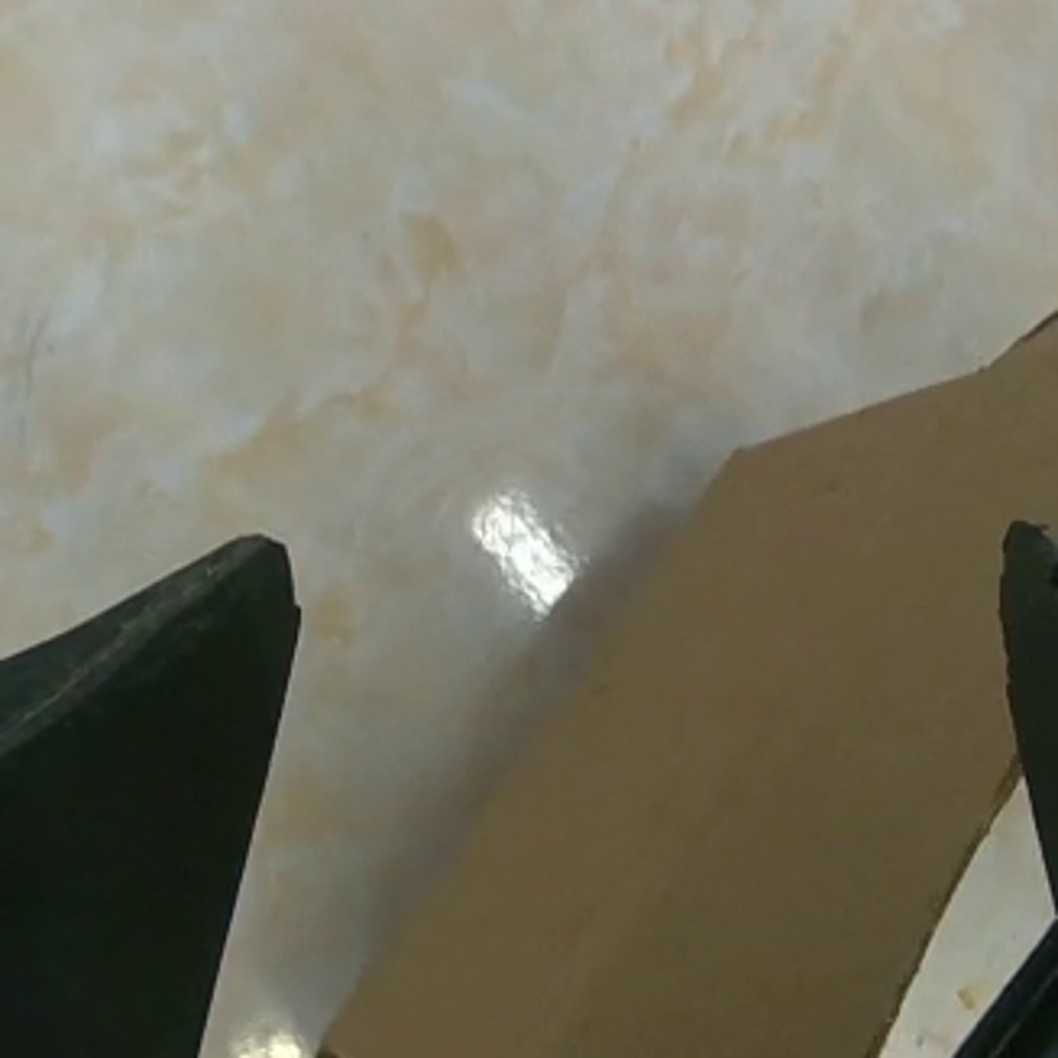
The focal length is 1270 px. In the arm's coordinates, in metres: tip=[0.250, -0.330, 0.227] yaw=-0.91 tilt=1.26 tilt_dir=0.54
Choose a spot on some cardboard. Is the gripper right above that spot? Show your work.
Cardboard: pixel (648, 981)
Spot straight below the gripper: (385, 741)
Gap right in the picture ≈ 0.026 m
Gap up in the picture ≈ -0.049 m
Picture right, in the arm's axes = (cos(yaw), sin(yaw)) = (cos(-0.91), sin(-0.91)) = (0.614, -0.790)
Picture up, in the arm's axes = (-sin(yaw), cos(yaw)) = (0.790, 0.614)
Move = gap right * picture right + gap up * picture up = 0.026 * (0.614, -0.790) + (-0.049) * (0.790, 0.614) = (-0.023, -0.051) m
Goal = tip + move = (0.250, -0.330) + (-0.023, -0.051) = (0.227, -0.381) m
Distance to move = sqrt((-0.023)^2 + (-0.051)^2) = 0.056 m
Lined up (within 0.02 m)? 0.056 >= 0.02, so no
